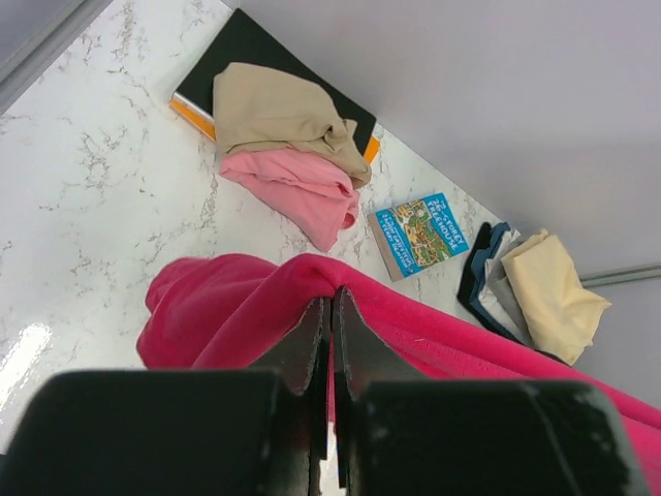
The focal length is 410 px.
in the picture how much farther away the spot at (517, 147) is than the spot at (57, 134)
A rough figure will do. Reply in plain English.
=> The spot at (517, 147) sits 10 inches further back.
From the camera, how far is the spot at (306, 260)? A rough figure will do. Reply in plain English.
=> The spot at (306, 260) sits about 6 inches away.
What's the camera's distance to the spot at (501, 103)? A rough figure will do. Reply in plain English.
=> The spot at (501, 103) sits about 27 inches away.
